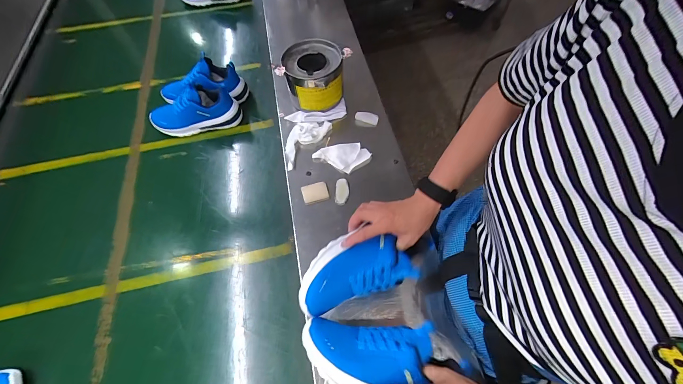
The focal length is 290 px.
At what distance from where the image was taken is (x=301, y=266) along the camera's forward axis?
55.4 centimetres

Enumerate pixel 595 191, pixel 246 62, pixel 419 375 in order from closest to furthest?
pixel 595 191
pixel 419 375
pixel 246 62

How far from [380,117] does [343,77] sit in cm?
13.1

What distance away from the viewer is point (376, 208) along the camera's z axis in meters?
0.46

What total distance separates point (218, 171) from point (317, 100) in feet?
0.96

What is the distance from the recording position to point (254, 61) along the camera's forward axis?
0.87m

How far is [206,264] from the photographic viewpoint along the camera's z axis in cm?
58.9

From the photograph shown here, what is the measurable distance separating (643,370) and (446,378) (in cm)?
22.1

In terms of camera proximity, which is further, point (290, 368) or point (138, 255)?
point (138, 255)

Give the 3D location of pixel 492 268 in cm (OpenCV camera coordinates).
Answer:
(16.6, 8.4, 31.5)

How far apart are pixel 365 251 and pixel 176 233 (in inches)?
17.24

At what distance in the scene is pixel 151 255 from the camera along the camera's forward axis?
1.978 feet

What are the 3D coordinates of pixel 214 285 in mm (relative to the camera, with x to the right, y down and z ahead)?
(-251, 186, 571)

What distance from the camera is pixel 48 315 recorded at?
1.783ft

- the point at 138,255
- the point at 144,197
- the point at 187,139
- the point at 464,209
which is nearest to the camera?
the point at 464,209

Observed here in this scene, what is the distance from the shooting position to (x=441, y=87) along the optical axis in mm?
1563

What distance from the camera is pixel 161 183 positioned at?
0.68 m

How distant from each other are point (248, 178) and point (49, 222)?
47.3 centimetres

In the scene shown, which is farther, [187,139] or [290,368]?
[187,139]

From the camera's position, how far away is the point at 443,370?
0.37 meters

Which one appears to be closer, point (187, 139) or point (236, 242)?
point (236, 242)

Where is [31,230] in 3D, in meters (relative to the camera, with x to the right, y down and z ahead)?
(-0.714, 0.089, 0.662)

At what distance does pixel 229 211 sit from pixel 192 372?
0.31 metres
